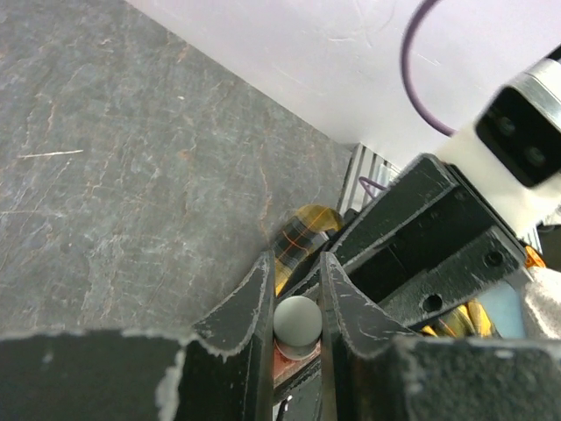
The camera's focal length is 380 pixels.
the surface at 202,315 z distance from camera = 46.5 cm
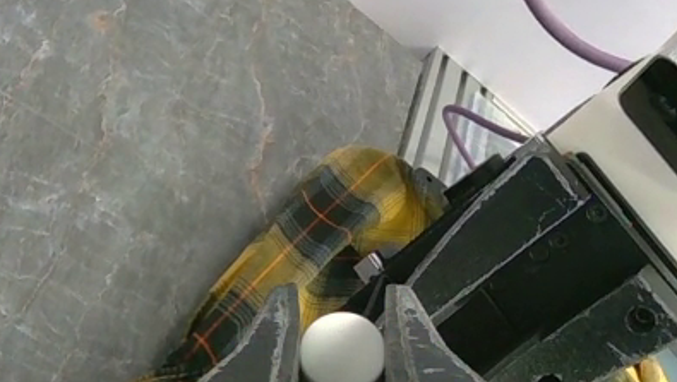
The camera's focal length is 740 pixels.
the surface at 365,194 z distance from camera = 53.7 cm
